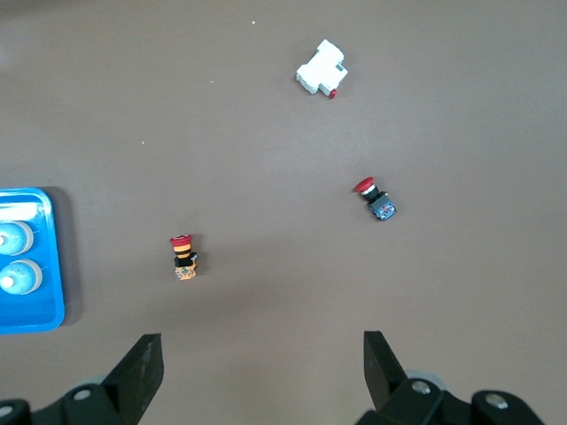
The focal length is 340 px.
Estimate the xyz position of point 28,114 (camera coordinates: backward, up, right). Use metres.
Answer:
(-0.621, 0.182, -0.469)

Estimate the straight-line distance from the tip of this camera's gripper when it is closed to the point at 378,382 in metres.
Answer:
0.06

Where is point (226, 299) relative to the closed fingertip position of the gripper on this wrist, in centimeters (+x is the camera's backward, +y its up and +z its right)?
(-48.5, -10.3, -10.1)

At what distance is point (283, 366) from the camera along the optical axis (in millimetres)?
660

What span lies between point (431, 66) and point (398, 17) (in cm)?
10.6

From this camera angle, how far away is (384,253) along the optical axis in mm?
641

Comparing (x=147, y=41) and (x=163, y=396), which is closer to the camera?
(x=147, y=41)

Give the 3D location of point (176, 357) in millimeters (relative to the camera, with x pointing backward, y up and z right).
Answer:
(-659, -277, -210)

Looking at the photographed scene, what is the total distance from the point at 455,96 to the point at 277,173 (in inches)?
13.83

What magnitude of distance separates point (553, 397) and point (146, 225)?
85.0cm

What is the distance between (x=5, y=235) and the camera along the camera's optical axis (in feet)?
1.97

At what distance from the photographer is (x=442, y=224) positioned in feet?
2.09

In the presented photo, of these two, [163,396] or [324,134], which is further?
[163,396]

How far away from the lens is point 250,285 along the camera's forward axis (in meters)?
0.65

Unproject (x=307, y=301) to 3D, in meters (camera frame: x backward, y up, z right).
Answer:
(-0.649, -0.166, 0.042)

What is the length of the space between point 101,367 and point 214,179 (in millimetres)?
431

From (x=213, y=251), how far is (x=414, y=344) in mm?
425

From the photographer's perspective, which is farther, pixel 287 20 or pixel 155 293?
pixel 155 293

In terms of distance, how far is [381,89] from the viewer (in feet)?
2.02

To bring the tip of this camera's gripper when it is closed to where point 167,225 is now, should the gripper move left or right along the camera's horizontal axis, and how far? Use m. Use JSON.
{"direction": "left", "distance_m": 0.208}

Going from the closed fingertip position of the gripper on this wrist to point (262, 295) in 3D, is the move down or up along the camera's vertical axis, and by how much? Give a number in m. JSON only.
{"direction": "down", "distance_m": 0.094}

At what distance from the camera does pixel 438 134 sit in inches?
24.48

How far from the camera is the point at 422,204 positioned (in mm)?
633

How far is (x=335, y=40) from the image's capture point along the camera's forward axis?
60.8 centimetres

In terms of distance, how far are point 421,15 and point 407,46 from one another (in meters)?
0.06
